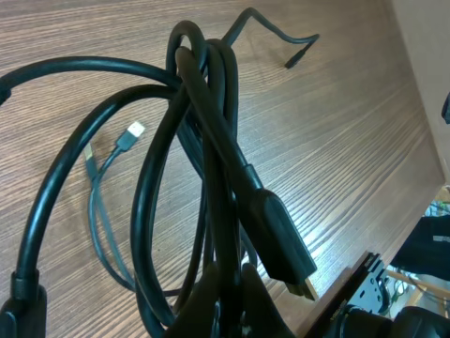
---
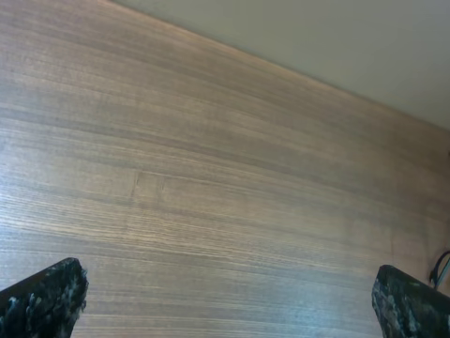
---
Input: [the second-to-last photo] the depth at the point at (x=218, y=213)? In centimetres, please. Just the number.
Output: 8.0
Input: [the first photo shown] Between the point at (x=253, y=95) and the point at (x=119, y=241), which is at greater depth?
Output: point at (x=253, y=95)
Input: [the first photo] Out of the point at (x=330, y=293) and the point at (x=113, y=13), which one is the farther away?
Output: point at (x=330, y=293)
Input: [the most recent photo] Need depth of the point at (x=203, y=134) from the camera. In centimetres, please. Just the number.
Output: 49.1
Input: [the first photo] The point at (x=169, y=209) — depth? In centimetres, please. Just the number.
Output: 34.4
